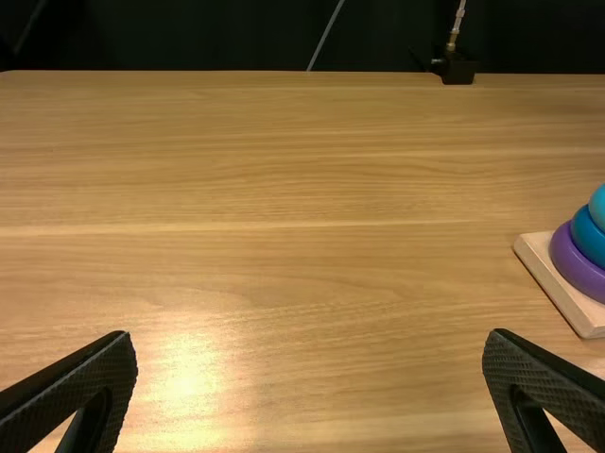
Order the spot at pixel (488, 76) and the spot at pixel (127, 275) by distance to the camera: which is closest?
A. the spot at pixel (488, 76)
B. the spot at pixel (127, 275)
B
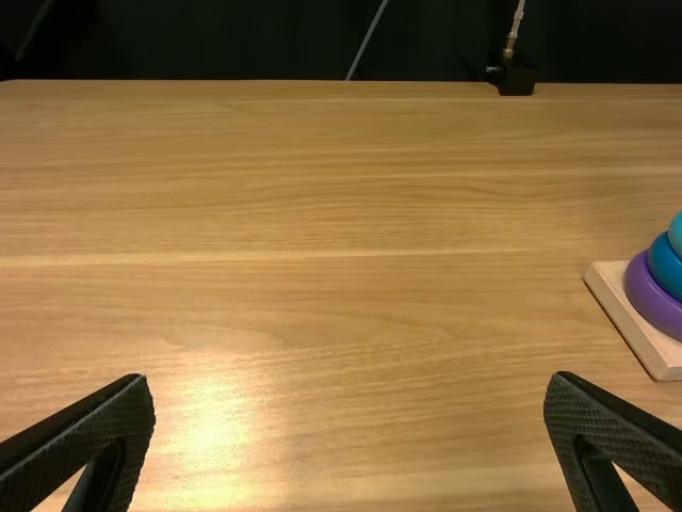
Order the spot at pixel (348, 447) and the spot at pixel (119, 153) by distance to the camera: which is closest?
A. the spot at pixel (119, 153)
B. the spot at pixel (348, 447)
B
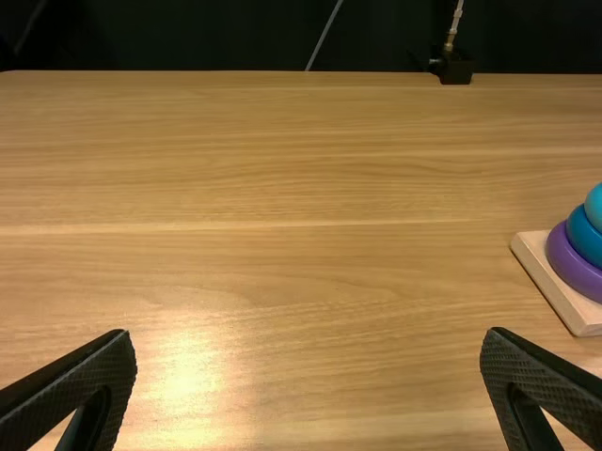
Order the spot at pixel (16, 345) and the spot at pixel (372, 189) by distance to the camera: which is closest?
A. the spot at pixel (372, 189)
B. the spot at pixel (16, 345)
B
